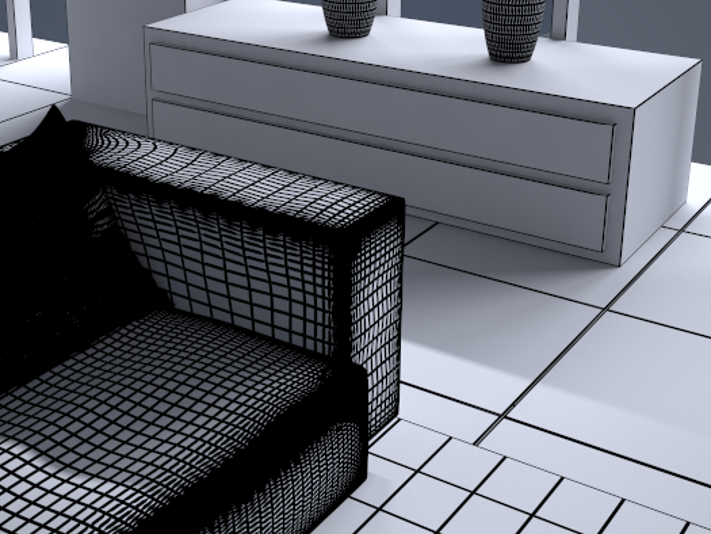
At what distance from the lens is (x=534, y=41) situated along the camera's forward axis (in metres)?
3.51

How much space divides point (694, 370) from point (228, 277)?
1.17 meters

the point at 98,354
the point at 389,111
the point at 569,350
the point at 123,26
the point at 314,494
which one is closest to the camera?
the point at 314,494

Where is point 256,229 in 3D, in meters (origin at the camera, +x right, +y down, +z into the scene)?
(-0.18, -0.07, 2.20)

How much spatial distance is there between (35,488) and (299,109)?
2052mm

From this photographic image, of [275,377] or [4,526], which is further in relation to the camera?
[275,377]

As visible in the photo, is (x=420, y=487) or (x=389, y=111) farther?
(x=389, y=111)

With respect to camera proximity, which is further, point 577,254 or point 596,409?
point 577,254

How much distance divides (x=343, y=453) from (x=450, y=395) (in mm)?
611

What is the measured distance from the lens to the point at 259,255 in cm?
222

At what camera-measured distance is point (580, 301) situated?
3.14 m

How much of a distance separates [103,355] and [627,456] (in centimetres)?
107

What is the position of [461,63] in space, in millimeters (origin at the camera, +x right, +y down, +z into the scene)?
(312, -602, 3532)

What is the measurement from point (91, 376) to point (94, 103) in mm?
2663

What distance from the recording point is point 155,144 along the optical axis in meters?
2.53

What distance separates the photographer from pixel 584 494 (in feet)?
7.85

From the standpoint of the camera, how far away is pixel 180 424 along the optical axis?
6.55 feet

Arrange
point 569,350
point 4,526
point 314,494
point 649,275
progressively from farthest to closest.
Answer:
point 649,275 → point 569,350 → point 314,494 → point 4,526

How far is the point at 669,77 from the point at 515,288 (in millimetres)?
771

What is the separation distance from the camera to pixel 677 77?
342 cm

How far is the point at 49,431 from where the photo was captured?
1965mm

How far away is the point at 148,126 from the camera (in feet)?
13.4

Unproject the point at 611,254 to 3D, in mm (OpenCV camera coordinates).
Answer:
(687, -40, 3336)
